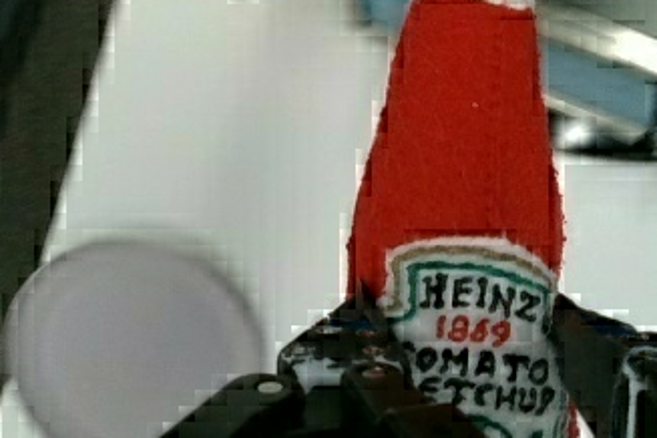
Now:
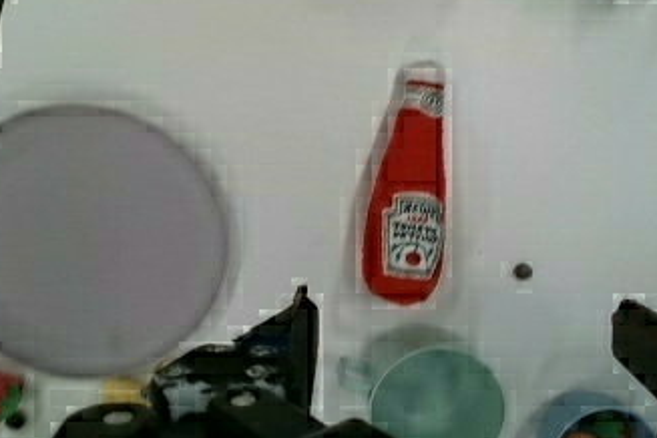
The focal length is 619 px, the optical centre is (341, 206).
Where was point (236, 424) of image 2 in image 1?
on the gripper
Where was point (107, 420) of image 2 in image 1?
on the gripper
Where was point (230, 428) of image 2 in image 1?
on the gripper
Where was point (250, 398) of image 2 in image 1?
on the gripper
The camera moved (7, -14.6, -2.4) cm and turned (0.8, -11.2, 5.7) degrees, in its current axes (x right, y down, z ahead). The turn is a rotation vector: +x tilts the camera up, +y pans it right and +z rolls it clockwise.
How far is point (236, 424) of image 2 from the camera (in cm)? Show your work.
Same point in image 1: it moves with the camera, so can't triangulate
Depth: about 9.5 cm
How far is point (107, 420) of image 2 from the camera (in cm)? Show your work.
Same point in image 1: it moves with the camera, so can't triangulate
Depth: about 9.5 cm
